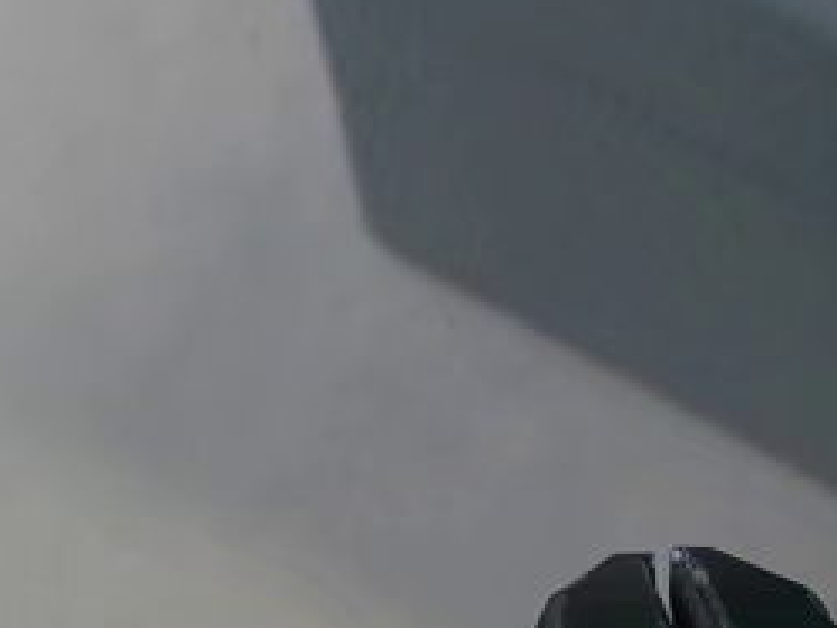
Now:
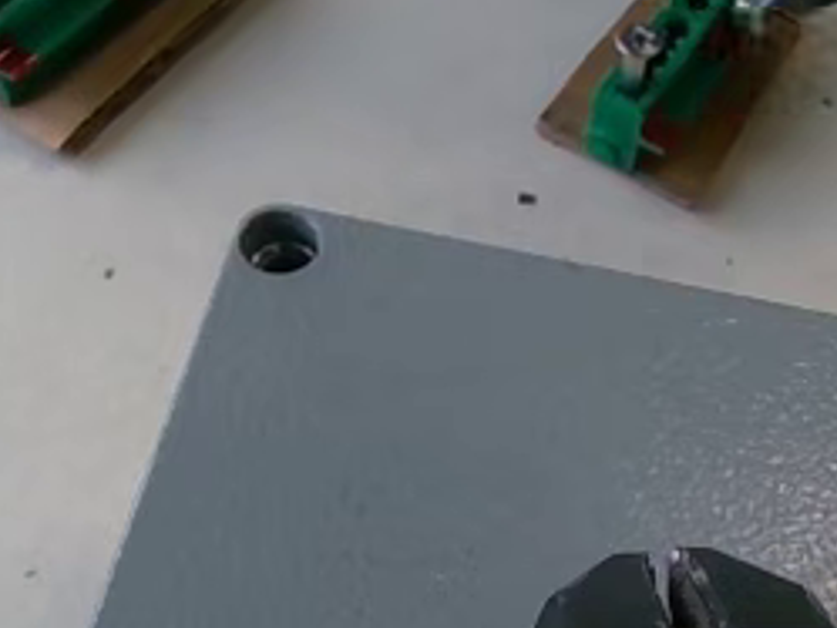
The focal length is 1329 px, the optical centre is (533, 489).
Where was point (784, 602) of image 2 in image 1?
on the gripper
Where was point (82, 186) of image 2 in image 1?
out of view
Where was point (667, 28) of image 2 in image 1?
out of view
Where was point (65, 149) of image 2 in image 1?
out of view
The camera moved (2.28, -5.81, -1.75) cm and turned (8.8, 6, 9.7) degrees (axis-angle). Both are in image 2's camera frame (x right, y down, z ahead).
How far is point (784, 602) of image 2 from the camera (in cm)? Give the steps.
In image 1: it moves with the camera, so can't triangulate
Depth ≈ 9.2 cm
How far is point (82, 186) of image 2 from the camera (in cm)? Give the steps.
In image 1: out of view, so can't triangulate
Depth ≈ 19.9 cm
